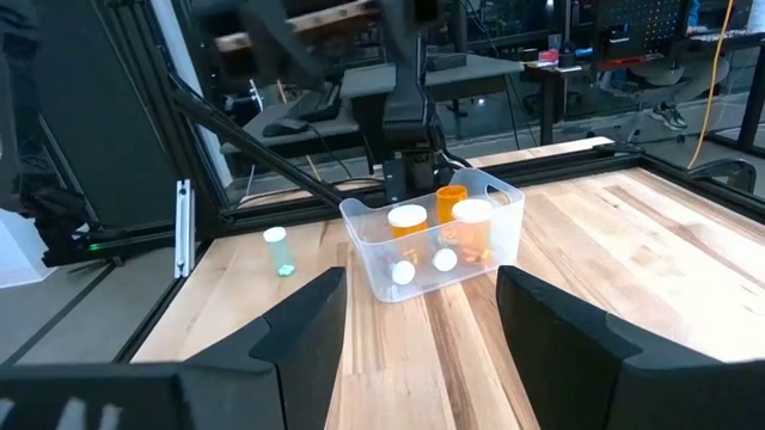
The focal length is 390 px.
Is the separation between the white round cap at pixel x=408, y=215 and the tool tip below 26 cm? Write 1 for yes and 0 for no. 0
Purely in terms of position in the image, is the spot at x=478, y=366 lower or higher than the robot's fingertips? lower
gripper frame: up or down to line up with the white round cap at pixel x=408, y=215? down
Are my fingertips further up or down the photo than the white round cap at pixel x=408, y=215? down
